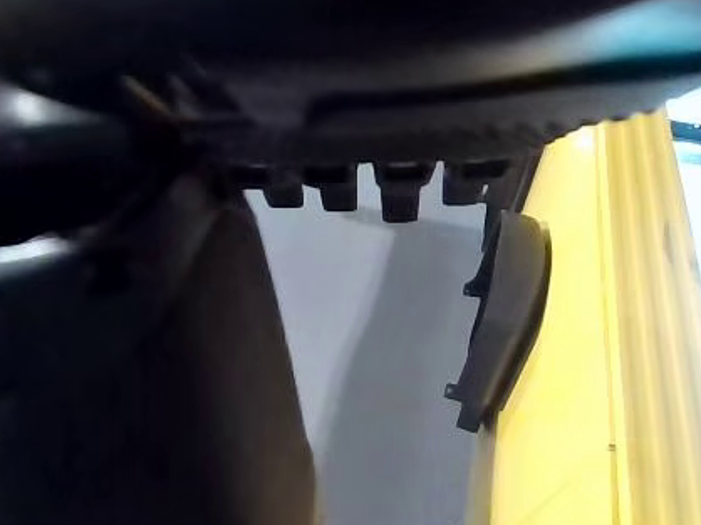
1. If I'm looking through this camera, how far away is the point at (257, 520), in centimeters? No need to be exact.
It's roughly 7 cm from the lens.
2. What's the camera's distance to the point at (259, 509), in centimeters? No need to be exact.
That's 7 cm.
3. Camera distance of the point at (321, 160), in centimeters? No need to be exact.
7 cm from the camera.
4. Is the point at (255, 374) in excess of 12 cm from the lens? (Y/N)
N.
